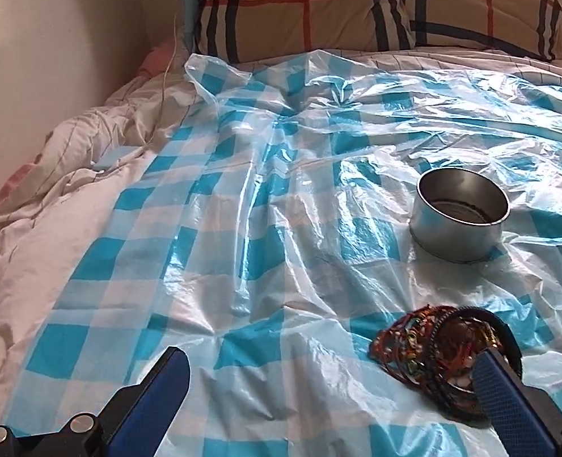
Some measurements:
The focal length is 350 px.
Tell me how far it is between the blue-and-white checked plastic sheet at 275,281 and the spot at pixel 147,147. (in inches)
19 inches
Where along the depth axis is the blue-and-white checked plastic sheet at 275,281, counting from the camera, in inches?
12 inches
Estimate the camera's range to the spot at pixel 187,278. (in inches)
13 inches
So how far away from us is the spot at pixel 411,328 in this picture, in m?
0.23 metres
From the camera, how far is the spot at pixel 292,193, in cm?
41 centimetres
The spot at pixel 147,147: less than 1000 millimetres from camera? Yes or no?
yes
